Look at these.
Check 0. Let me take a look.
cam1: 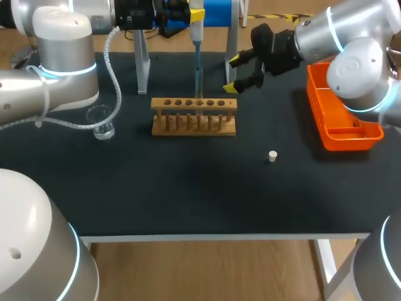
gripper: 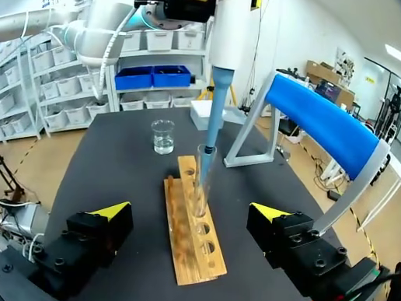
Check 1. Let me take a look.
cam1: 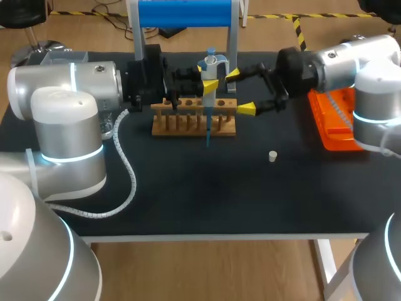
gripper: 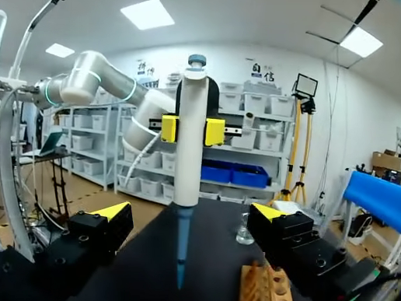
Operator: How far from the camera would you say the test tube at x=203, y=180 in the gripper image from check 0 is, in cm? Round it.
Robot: Approx. 19 centimetres.
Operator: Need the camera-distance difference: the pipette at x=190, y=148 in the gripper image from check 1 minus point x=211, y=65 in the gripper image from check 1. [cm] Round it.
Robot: Approx. -220 centimetres.
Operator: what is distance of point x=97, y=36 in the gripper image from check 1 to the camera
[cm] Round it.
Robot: Approx. 197 centimetres.
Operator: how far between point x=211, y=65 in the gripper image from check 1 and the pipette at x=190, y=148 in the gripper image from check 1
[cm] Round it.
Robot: Approx. 259 centimetres.
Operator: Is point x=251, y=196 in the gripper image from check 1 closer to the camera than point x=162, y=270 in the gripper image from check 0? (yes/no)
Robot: No.
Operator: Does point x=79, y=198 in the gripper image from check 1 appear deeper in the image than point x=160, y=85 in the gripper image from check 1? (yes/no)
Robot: No.
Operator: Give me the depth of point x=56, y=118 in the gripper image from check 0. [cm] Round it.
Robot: Approx. 147 centimetres.
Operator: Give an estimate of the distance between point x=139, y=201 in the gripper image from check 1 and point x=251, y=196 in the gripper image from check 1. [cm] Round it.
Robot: Approx. 163 centimetres.
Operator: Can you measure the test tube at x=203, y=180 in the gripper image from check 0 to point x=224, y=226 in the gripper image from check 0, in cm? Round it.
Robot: Approx. 18 centimetres.
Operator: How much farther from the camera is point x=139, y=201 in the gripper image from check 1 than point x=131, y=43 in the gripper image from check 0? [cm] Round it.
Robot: 86 centimetres.
